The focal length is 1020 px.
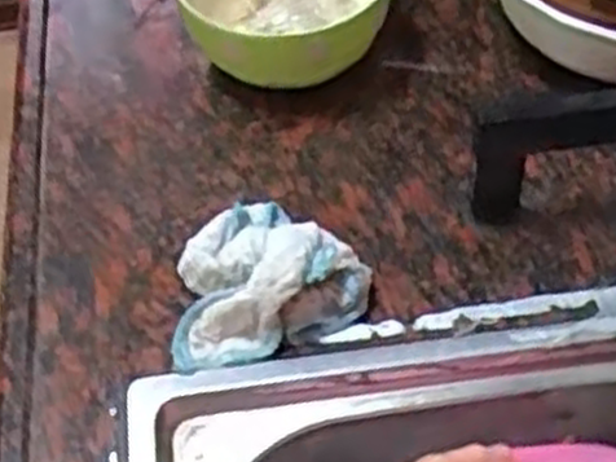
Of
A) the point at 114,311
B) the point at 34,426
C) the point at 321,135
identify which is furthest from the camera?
the point at 321,135

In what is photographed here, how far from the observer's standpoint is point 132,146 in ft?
2.336

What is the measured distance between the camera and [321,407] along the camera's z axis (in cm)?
58.0

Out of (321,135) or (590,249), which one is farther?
(321,135)

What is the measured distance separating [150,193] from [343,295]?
165mm

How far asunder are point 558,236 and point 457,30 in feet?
0.714

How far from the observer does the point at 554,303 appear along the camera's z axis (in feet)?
2.013

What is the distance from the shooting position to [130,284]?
2.092ft

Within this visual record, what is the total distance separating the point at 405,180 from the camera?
68.2 cm

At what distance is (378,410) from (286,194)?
0.172m

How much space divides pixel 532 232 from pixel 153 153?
26.2 centimetres

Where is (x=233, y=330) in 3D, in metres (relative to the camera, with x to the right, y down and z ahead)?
(-0.043, 0.058, 0.596)

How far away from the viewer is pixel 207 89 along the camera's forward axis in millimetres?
735

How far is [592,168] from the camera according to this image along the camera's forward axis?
67.6 cm

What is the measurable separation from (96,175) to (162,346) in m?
0.151

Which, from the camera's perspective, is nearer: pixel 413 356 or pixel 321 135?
pixel 413 356

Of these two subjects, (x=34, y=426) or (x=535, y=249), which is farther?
(x=535, y=249)

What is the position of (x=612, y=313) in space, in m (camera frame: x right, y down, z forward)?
(0.179, 0.049, 0.599)

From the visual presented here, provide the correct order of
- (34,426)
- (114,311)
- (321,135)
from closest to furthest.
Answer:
(34,426) → (114,311) → (321,135)

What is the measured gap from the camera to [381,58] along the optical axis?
30.91 inches

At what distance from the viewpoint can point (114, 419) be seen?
577 mm

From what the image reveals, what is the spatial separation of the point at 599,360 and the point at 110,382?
11.17 inches

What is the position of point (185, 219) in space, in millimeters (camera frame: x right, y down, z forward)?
(-79, -7, 667)
